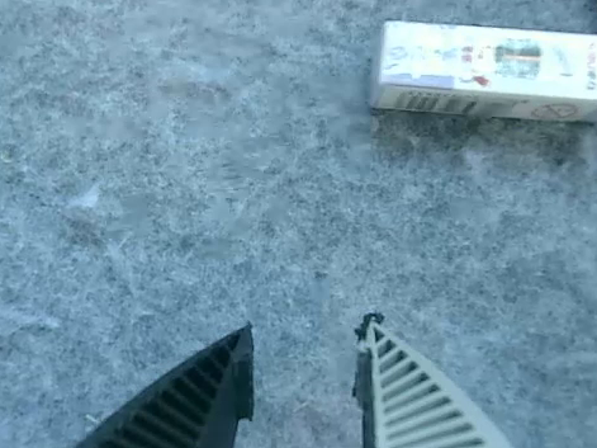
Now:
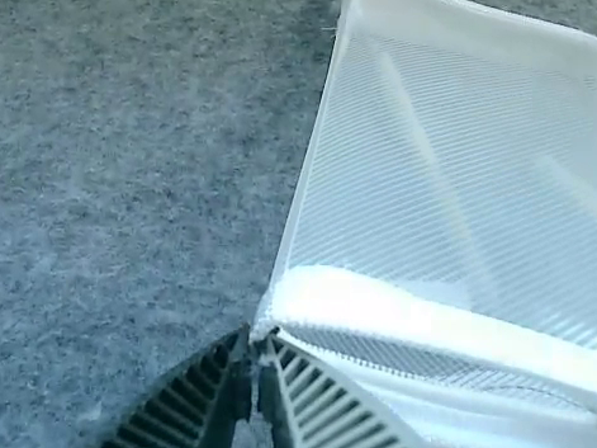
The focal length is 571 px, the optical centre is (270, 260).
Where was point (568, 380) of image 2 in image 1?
out of view
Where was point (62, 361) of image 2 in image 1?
[45, 120]
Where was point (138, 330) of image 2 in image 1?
[147, 85]
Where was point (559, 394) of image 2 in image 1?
out of view
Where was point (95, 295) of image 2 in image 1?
[86, 31]
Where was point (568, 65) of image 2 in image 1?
out of view
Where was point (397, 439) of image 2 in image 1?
on the gripper
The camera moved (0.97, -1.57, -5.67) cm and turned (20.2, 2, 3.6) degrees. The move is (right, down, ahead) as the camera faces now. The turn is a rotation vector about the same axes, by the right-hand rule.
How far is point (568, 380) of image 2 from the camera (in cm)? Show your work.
In image 1: out of view, so can't triangulate
Estimated depth ≈ 15.2 cm
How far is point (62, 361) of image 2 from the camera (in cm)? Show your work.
In image 1: (45, 120)
Lens distortion: small
Corrected for the turn = (45, 120) rotated by (-20.2, -2, -3.6) degrees = (24, 339)
Parallax in x = 24 - 62 = -38 px
Pixels from centre = 24 - 270 = -246 px
Depth = (focal length × move right - pixels from centre × move ahead) / parallax = (571 × 0.97 - (-246) × (-5.67)) / (-38) = (553.87 - 1394.82) / (-38) = -840.95 / (-38) = 22.1 cm
